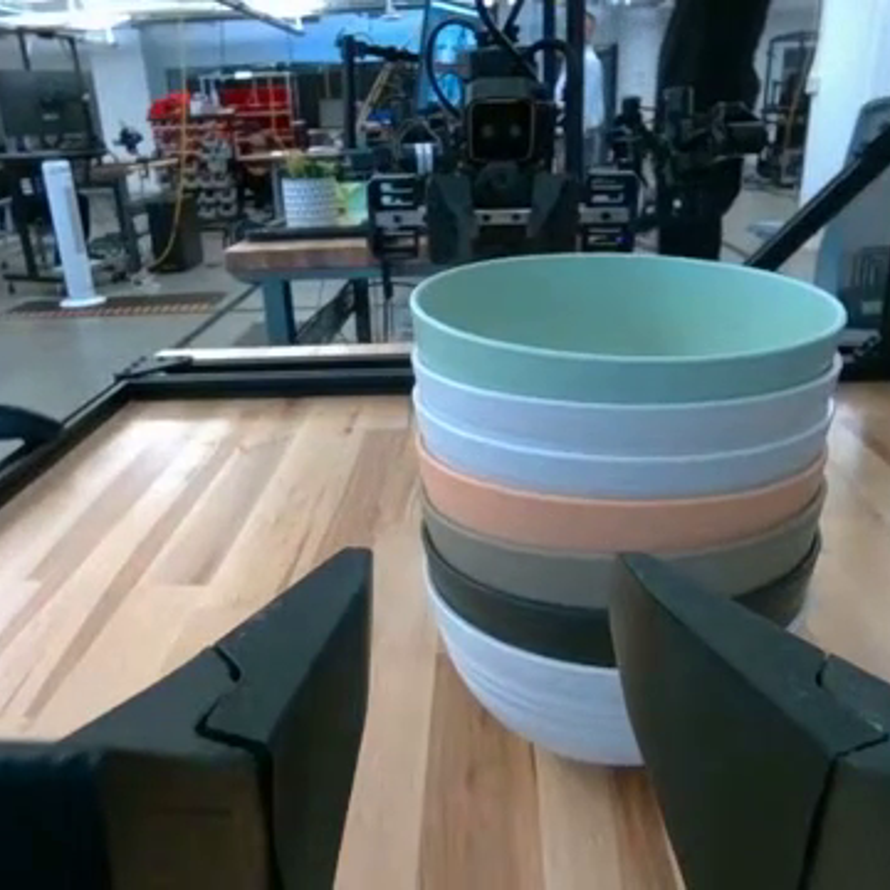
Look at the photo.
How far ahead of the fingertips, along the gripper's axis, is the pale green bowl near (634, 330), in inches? The pale green bowl near (634, 330) is 9.9 in ahead.
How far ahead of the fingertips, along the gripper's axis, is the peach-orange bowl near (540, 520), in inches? The peach-orange bowl near (540, 520) is 5.2 in ahead.
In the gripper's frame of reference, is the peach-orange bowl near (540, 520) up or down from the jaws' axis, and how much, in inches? In the tool frame, the vertical correction needed to align with the peach-orange bowl near (540, 520) is 2.0 in down.
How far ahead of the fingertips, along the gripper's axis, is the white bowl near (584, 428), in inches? The white bowl near (584, 428) is 4.9 in ahead.
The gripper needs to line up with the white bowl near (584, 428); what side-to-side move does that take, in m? Best guess: 0.033 m right.
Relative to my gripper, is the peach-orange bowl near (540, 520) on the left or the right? Looks like right.
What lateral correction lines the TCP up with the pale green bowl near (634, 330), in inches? For the pale green bowl near (634, 330): 3.0 in right.
